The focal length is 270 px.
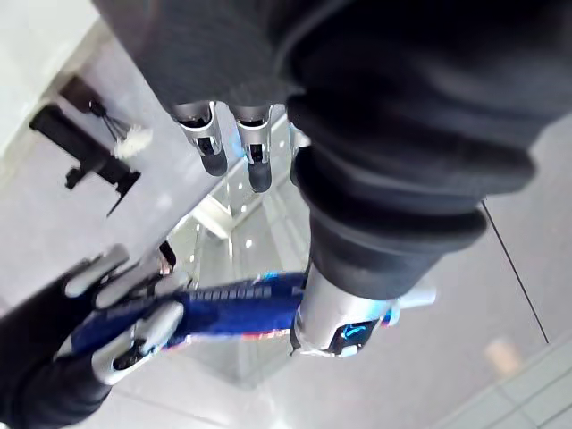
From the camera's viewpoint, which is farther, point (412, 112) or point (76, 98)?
point (76, 98)

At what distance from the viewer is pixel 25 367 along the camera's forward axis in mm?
215

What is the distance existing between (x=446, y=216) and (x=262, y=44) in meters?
0.063

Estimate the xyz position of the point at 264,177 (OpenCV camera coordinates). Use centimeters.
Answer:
(-2.4, -3.8, 22.4)

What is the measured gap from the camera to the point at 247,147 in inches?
7.83

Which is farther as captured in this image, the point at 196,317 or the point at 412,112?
the point at 196,317

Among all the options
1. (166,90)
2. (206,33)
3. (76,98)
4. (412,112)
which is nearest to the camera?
(412,112)

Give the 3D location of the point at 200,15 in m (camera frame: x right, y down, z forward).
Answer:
(-0.024, -0.053, 0.069)

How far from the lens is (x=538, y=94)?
0.039m

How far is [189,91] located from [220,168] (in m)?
0.121

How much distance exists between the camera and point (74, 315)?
24.8 centimetres

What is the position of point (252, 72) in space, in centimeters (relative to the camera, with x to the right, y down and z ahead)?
(-1.2, -4.5, 8.1)

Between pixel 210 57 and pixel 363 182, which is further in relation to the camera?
pixel 210 57

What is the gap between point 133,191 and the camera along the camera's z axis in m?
0.631

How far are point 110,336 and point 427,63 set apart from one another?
27.2cm

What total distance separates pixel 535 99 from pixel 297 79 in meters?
0.050

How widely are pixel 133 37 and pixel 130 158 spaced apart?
607mm

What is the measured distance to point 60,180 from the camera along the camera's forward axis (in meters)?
0.577

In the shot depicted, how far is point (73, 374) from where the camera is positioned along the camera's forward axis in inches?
7.76

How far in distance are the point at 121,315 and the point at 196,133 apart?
6.76 inches

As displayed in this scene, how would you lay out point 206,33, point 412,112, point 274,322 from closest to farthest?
point 412,112 < point 206,33 < point 274,322

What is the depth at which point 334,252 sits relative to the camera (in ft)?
0.369

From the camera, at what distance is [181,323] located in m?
0.228
